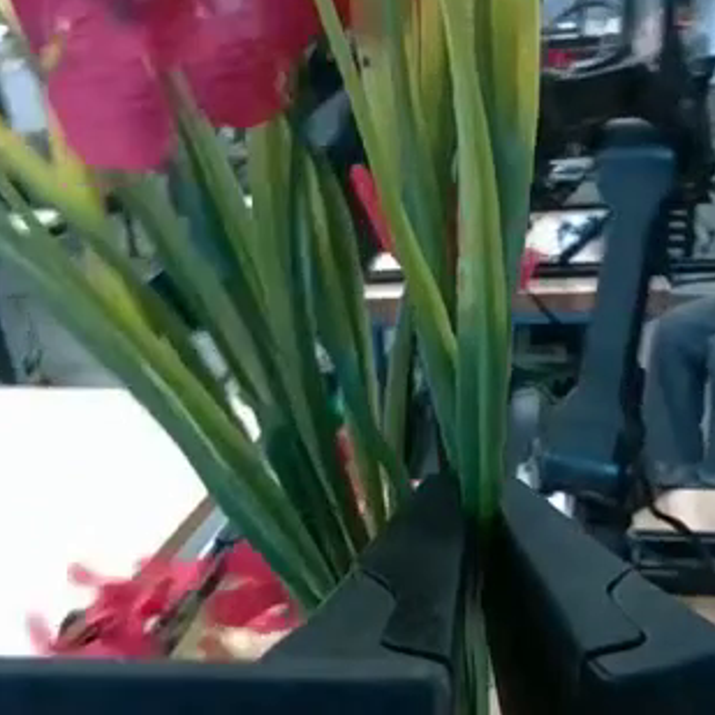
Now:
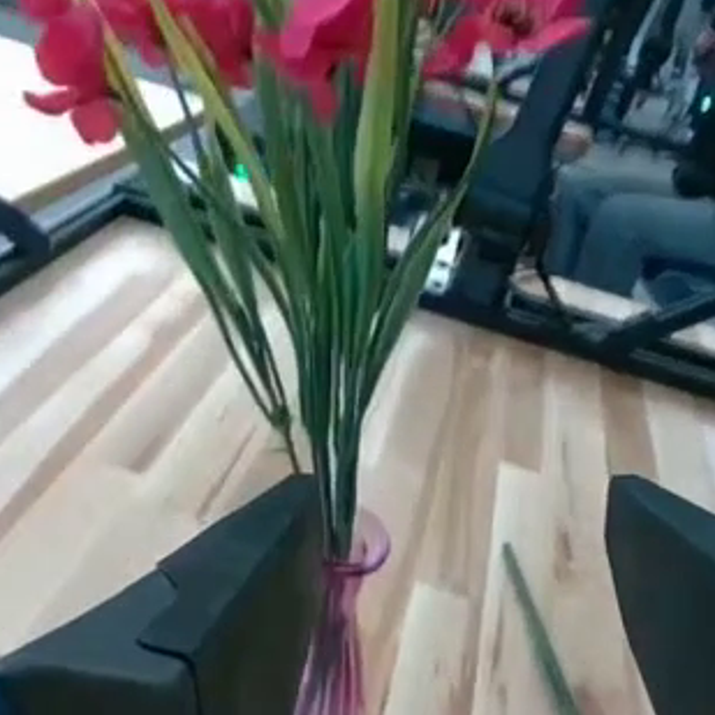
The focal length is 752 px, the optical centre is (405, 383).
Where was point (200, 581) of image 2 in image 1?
on the gripper
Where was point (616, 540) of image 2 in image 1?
on the gripper
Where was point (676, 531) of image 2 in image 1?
on the gripper
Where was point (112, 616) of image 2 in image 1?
on the gripper
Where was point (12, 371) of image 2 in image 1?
out of view
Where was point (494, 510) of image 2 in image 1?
out of view
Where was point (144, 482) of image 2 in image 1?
out of view
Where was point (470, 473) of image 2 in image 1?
out of view
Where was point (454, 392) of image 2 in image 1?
hidden
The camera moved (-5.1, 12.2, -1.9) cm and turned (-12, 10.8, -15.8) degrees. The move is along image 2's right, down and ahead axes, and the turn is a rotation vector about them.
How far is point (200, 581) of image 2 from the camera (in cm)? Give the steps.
In image 1: it moves with the camera, so can't triangulate
Depth by eye: about 7.2 cm
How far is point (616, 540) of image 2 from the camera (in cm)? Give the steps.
In image 1: it moves with the camera, so can't triangulate
Depth by eye: about 10.0 cm
